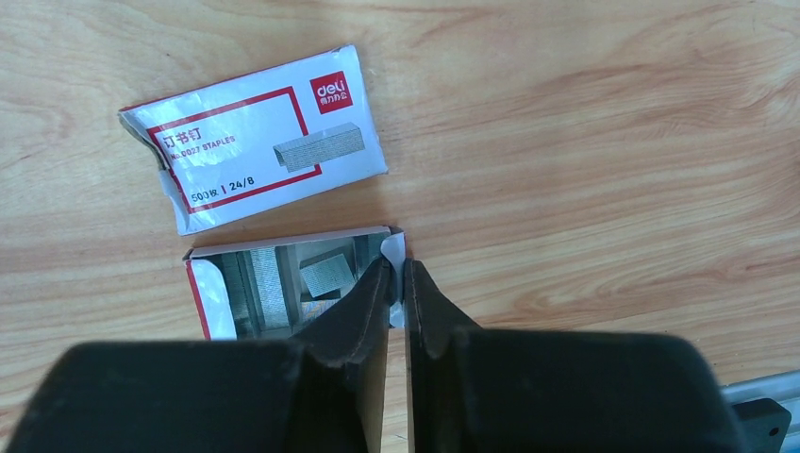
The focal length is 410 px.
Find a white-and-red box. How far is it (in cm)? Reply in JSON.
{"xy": [262, 139], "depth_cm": 11.7}
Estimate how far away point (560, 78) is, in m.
0.14
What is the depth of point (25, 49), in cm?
10.9
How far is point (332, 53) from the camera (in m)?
0.11
